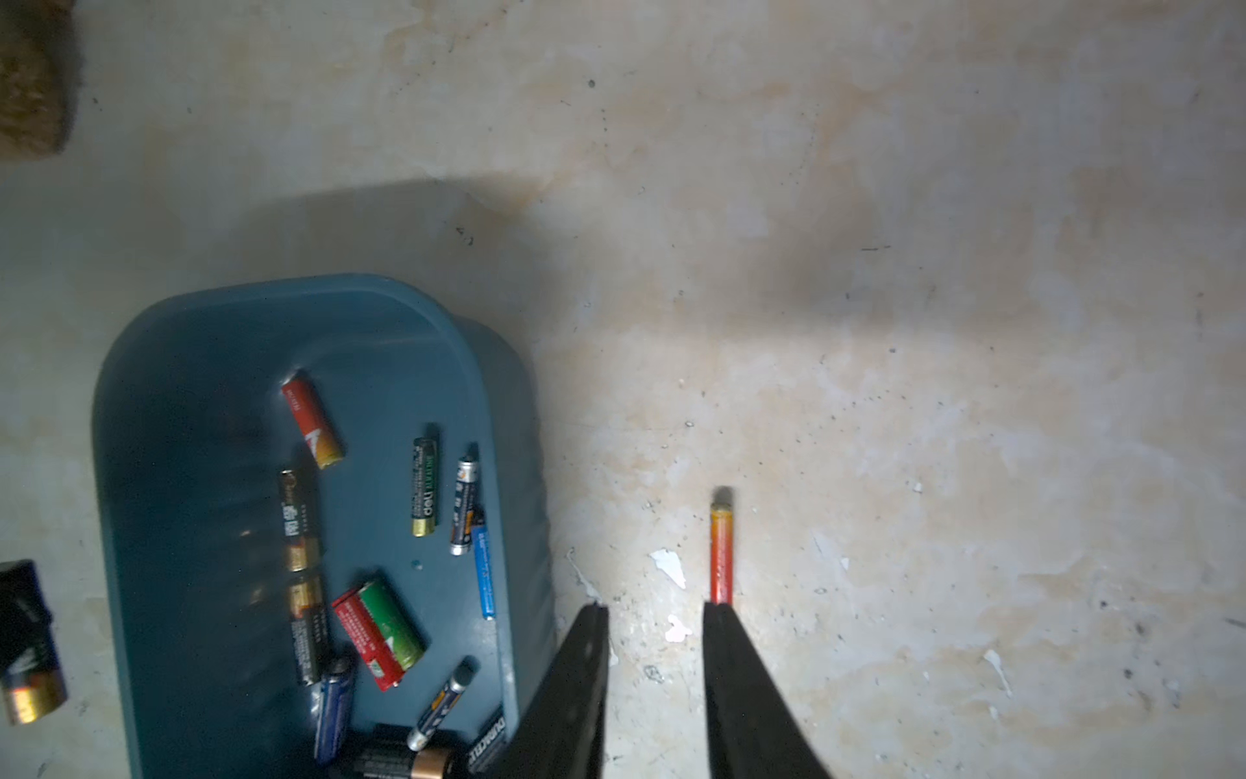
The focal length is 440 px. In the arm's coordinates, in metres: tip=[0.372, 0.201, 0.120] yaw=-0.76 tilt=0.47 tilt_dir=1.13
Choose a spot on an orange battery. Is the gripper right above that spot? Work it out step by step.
Orange battery: pixel (721, 549)
Where the gripper would land: (673, 497)
Gap right in the picture ≈ 0.021 m
Gap up in the picture ≈ -0.018 m
Picture right, in the arm's axes = (cos(yaw), sin(yaw)) = (cos(-0.76), sin(-0.76)) = (0.725, -0.689)
Picture up, in the arm's axes = (-sin(yaw), cos(yaw)) = (0.689, 0.725)
Move = gap right × picture right + gap up × picture up = 0.021 × (0.725, -0.689) + (-0.018) × (0.689, 0.725) = (0.003, -0.028) m
Target = tip + move = (0.372, 0.201) + (0.003, -0.028) = (0.375, 0.173) m
Distance to move = √(0.003² + (-0.028)²) = 0.028 m
Lined up (within 0.02 m)? 0.028 ≥ 0.02, so no
